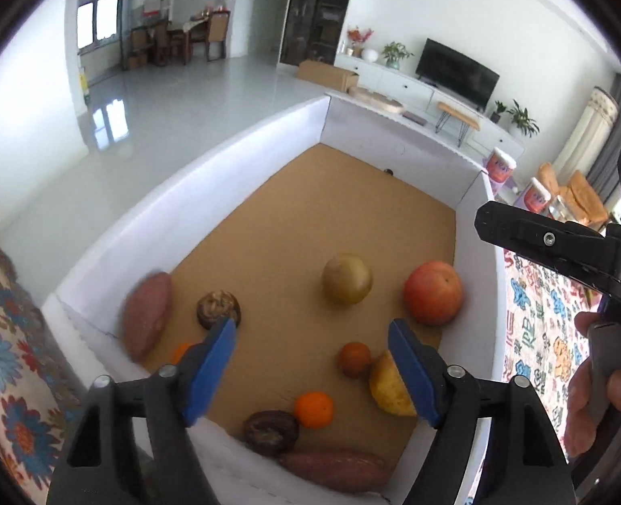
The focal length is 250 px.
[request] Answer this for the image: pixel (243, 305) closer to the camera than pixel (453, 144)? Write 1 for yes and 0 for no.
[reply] 1
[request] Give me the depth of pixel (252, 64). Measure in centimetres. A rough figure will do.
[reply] 263 cm
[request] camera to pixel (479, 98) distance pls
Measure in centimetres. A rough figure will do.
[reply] 180 cm
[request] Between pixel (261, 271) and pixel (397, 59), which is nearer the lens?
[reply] Pixel (261, 271)
